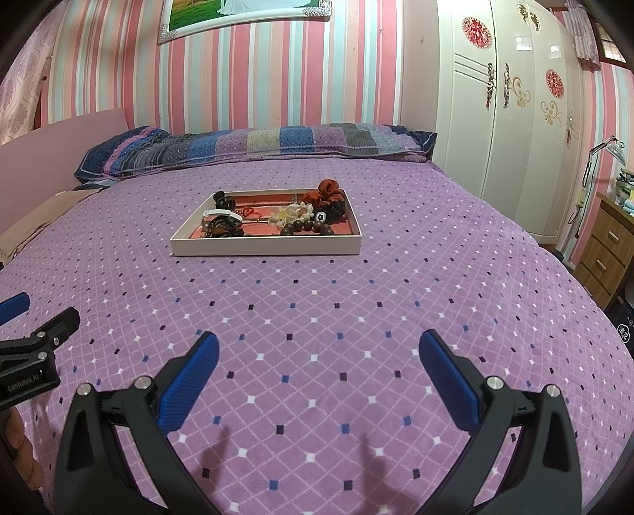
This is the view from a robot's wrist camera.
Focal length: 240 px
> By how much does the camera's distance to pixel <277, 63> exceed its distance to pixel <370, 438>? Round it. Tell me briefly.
From the camera, pixel <277, 63> is more distant than pixel <370, 438> by 115 cm.
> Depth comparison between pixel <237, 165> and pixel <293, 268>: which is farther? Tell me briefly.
Seen from the camera, of pixel <237, 165> and pixel <293, 268> the further one is pixel <237, 165>.
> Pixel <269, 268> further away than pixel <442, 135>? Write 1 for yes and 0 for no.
0
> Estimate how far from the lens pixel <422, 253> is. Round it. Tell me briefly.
Looking through the camera, pixel <422, 253> is about 40 cm away.
